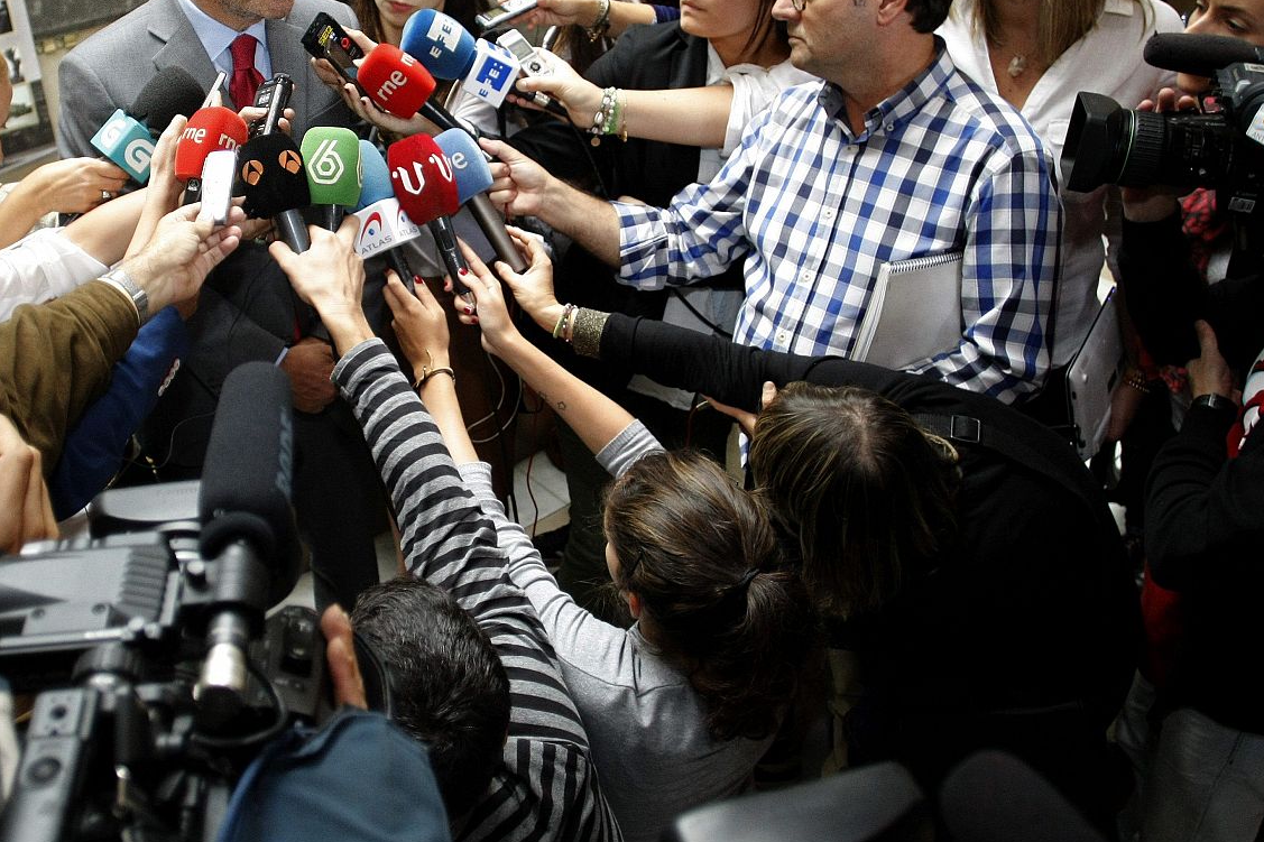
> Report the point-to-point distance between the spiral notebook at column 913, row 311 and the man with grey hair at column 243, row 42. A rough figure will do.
1.0m
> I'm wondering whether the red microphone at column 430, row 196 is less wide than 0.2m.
Yes
